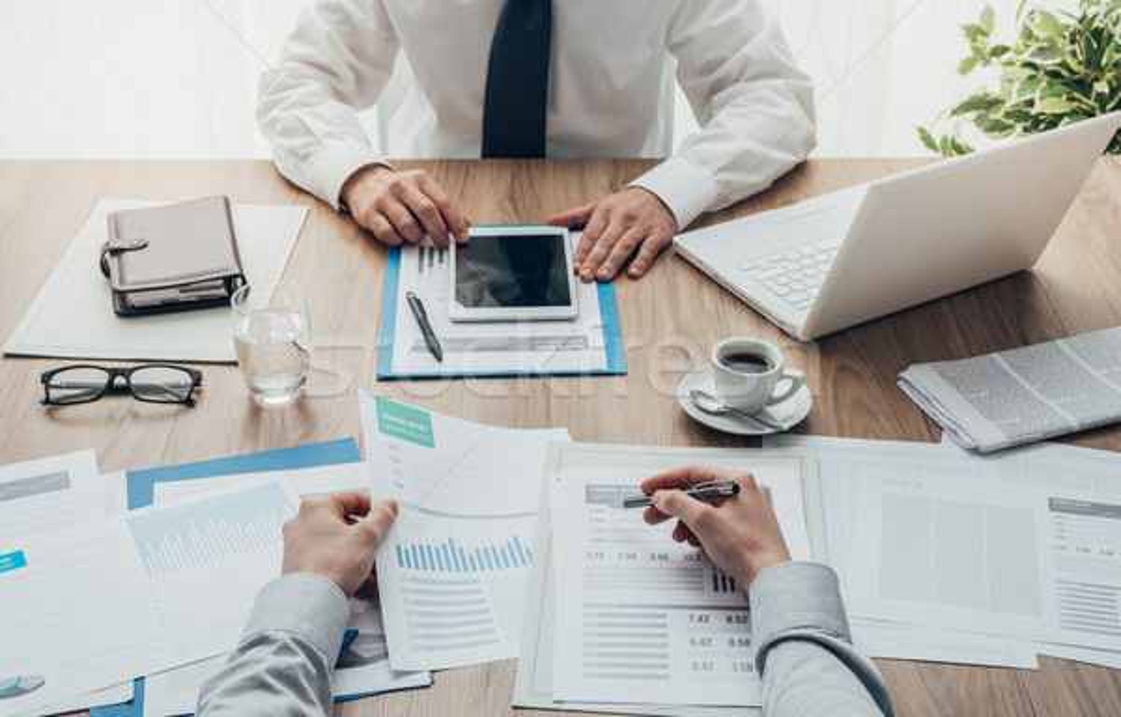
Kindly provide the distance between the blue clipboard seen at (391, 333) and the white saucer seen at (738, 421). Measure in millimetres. 403 millimetres
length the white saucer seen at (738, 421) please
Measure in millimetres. 133 millimetres
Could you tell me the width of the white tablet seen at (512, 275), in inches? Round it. 6 inches
